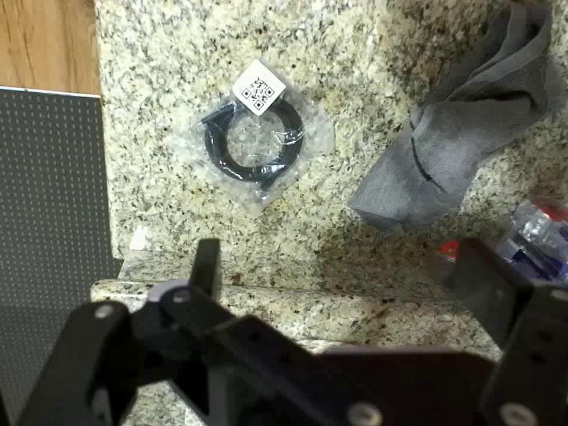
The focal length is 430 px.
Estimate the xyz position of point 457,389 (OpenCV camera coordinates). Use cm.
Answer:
(3.4, 3.5, 8.7)

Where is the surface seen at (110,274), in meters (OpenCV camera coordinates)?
(-0.707, 0.250, 1.733)

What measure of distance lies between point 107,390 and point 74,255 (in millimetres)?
1775

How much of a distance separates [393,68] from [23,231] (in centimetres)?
154.9

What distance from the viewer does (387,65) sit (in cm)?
56.9

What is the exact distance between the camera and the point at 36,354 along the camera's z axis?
1.904m

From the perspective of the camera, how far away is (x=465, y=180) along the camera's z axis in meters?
0.561

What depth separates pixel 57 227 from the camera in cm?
160.6

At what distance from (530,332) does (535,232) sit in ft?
2.109

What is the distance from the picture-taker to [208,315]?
0.106 meters

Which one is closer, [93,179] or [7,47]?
[7,47]

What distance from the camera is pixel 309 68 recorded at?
1.842ft

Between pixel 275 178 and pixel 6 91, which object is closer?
pixel 275 178

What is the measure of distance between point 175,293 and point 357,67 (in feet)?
1.686

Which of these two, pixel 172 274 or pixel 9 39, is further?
pixel 9 39

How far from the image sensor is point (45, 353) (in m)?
1.905

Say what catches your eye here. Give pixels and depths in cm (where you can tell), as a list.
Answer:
- grey cloth [447, 142]: 54.5 cm
- speckled stone counter [157, 52]: 53.4 cm
- bagged black cable coil [217, 145]

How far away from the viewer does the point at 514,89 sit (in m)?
0.529
